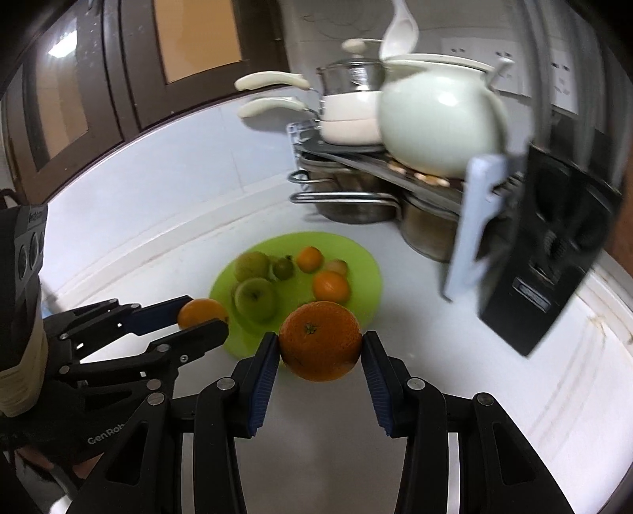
**Which is closer to the camera if you compare point (510, 301) and the plate at (364, 261)?**
point (510, 301)

**Work out how far point (357, 158) is from the camera's viewpoint. Measure in mm. Number only.**
304

**Estimate depth: point (192, 370). Measure in mm. Number only.**
239

**At what distance from the camera does point (214, 142) appear? Measure in mm. Number only.**
397

**Point (427, 127) is how far from the camera? Measure in mm. Number only.**
178

**What distance separates point (172, 115) from the camera? Measure in mm. Number only.**
365

**is point (175, 129) closer than 150 mm to the camera
Reply YES or NO.**
NO.

